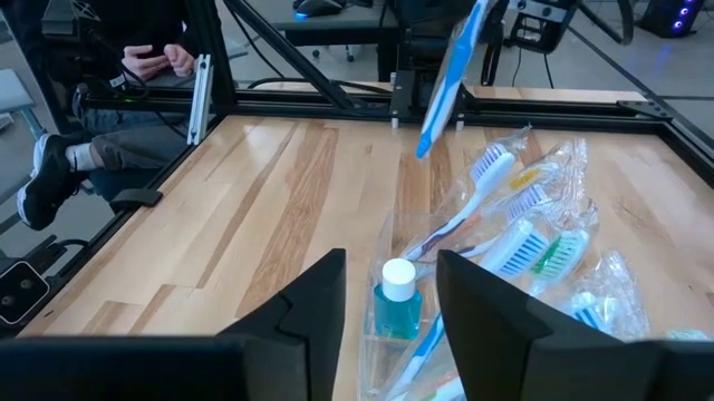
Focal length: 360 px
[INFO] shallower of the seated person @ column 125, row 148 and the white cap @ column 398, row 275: white cap
